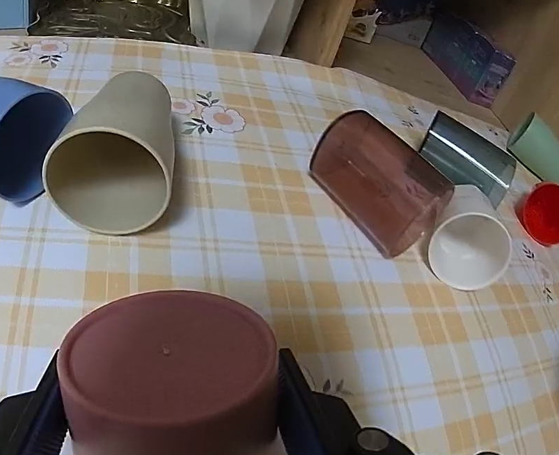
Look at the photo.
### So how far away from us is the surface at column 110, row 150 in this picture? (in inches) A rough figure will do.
10

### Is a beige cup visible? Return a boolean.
True

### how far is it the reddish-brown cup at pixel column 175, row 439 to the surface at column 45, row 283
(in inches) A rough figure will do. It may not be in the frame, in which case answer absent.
7

